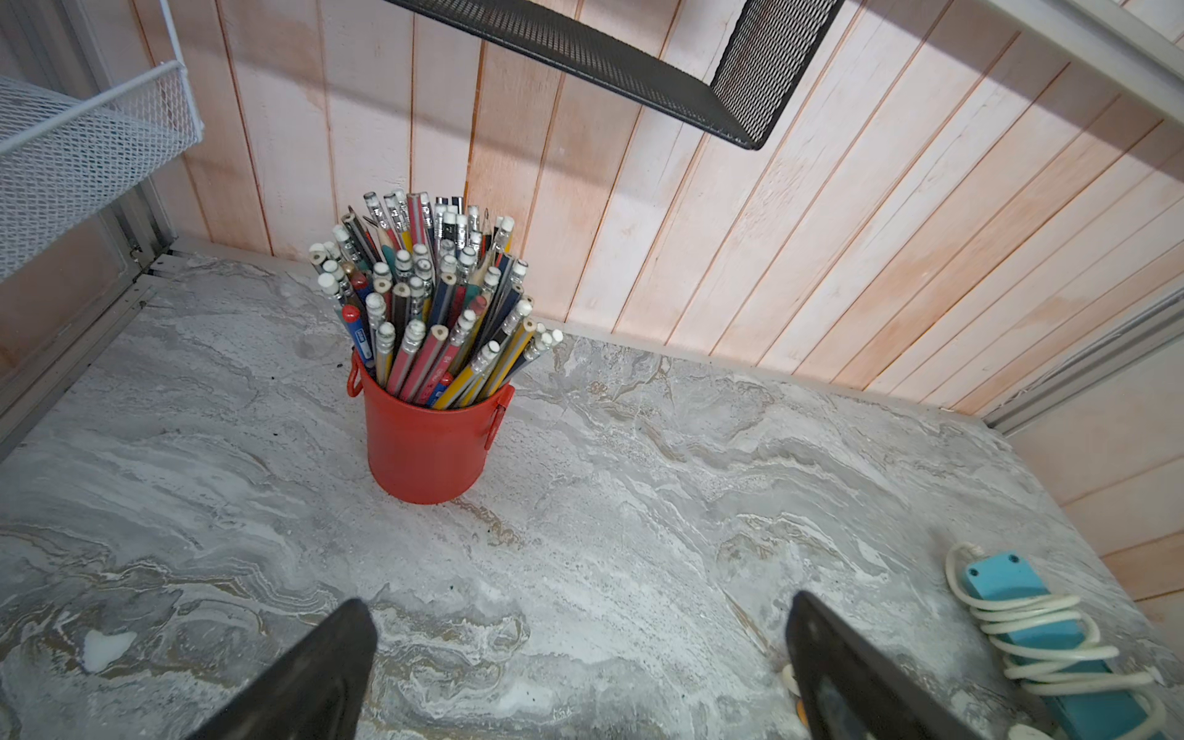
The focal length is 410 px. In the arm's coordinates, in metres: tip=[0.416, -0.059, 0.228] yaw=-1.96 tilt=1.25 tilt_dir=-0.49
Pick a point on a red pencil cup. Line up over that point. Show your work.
Red pencil cup: at (423, 448)
Spot straight below the gripper: (472, 728)
Offset right in the image: about -0.060 m
Offset up in the image: about 0.118 m
Image right, in the arm's axes = (cos(yaw), sin(yaw)) = (cos(-1.96), sin(-1.96)) = (-0.379, -0.925)
Image up, in the arm's axes = (-sin(yaw), cos(yaw)) = (0.925, -0.379)
Move = offset right * image right + offset up * image up = -0.060 * (-0.379, -0.925) + 0.118 * (0.925, -0.379) = (0.132, 0.011) m
Goal = tip + move = (0.416, -0.059) + (0.132, 0.011) = (0.548, -0.048) m
Length of the move = sqrt(0.132^2 + 0.011^2) = 0.132 m
Lined up before moving (within 0.02 m)? 0.132 >= 0.02, so no
